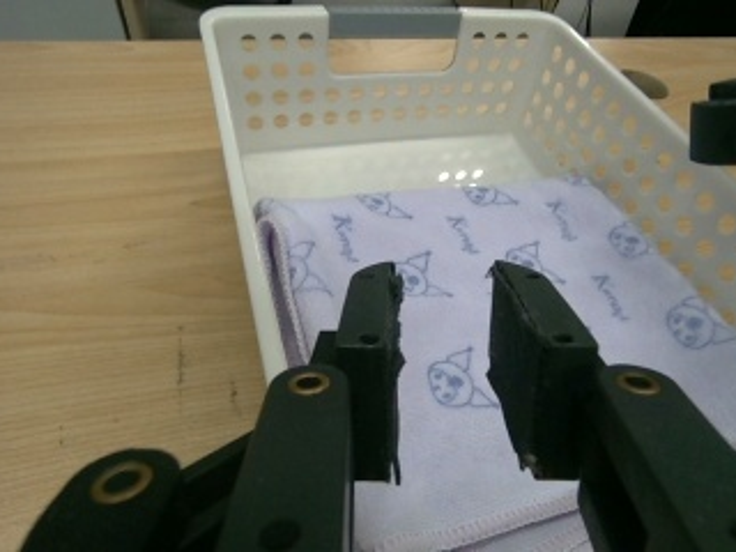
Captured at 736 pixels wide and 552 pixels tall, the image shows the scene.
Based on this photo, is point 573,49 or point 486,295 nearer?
point 486,295

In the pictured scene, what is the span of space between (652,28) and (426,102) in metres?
1.21

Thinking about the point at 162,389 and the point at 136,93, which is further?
the point at 136,93

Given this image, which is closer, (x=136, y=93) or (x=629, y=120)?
(x=629, y=120)

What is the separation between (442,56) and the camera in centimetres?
42.3

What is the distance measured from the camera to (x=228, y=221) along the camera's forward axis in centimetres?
27.4

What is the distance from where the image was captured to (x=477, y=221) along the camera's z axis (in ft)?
0.83

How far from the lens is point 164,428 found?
20.0 cm

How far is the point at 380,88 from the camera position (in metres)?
0.30

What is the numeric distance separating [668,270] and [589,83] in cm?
11.6

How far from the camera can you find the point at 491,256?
0.24m

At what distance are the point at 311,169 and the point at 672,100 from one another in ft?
1.11

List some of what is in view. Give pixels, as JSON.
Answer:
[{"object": "cloth", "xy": [548, 265]}, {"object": "basket wall", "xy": [247, 196]}]

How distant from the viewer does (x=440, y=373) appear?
0.19 metres

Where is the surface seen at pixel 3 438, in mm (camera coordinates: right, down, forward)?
(-136, 61, 192)

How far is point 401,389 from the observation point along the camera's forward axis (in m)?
0.19

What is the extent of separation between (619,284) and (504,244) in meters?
0.06

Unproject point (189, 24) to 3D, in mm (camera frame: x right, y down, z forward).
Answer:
(-543, -770, 1547)
